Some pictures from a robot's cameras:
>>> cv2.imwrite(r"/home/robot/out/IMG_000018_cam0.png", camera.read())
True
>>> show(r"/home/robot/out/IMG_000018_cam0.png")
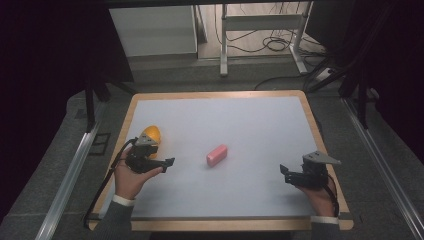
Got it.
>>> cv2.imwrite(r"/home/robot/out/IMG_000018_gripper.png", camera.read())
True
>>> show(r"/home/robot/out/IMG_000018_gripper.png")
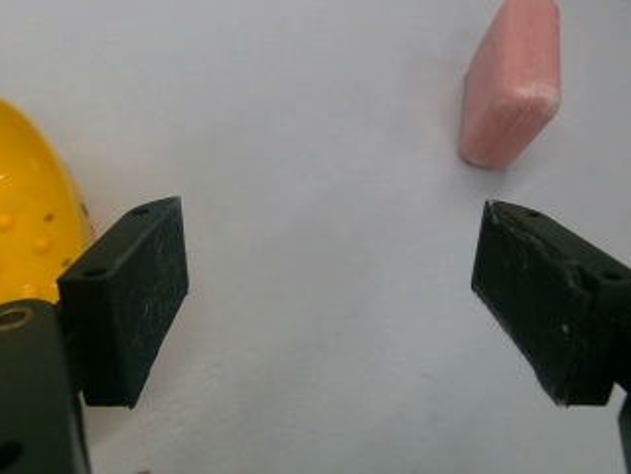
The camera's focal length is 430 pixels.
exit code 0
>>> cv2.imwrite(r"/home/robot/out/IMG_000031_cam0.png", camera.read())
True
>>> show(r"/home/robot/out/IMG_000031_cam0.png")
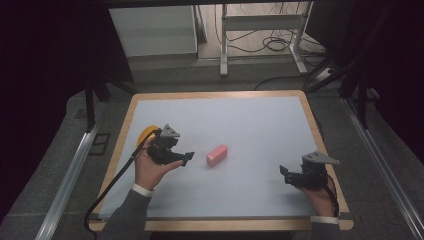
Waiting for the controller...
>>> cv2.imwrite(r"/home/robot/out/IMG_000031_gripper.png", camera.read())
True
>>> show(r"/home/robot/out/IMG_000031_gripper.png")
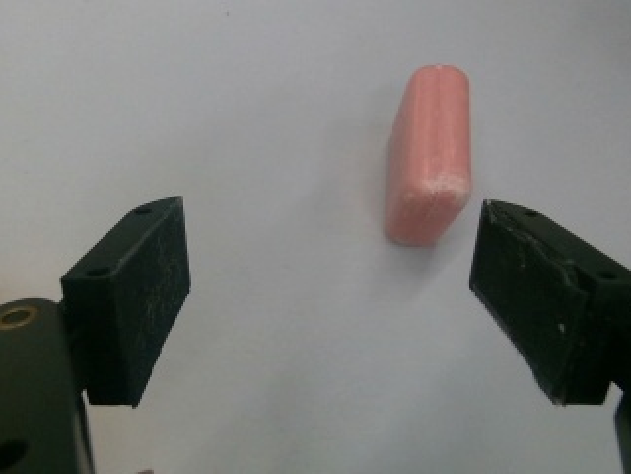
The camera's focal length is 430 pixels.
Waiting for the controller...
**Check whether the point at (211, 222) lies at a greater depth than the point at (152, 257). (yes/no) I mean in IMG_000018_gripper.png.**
yes

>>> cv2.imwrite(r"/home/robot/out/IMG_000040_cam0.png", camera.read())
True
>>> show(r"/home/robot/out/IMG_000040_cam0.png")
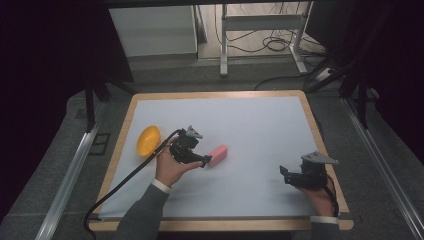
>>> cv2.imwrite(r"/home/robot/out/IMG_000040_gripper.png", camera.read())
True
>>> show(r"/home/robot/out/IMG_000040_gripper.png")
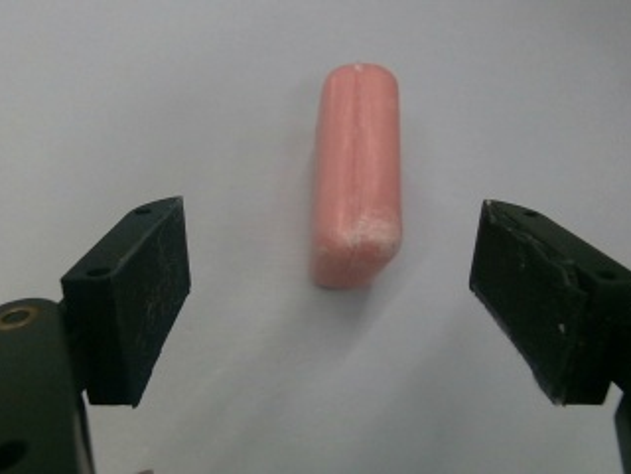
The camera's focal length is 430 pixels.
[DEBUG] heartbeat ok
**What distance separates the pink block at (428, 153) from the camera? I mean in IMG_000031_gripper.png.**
Close to 18.5 centimeters.

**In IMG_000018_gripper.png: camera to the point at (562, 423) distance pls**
Roughly 18.4 centimeters.

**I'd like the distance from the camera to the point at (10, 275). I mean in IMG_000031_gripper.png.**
The depth is 21.2 centimeters.

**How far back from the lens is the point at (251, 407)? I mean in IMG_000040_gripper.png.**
Depth: 16.7 centimeters.

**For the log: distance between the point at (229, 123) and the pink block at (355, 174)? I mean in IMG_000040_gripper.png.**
Around 9.3 centimeters.

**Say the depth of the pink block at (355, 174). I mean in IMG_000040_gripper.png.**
Estimated at 14.3 centimeters.

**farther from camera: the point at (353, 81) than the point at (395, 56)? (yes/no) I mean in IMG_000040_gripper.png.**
no

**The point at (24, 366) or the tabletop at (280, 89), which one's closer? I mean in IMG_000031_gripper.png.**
Going with the point at (24, 366).

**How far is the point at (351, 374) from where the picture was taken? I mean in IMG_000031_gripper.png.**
Depth: 19.7 centimeters.

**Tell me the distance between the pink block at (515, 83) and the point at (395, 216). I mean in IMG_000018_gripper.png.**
About 8.0 centimeters apart.

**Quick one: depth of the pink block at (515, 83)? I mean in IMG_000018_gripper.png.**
It's about 19.1 centimeters away.

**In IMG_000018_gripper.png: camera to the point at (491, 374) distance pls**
It's roughly 18.9 centimeters from the lens.

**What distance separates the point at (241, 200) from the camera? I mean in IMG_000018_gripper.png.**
21.6 centimeters, roughly.

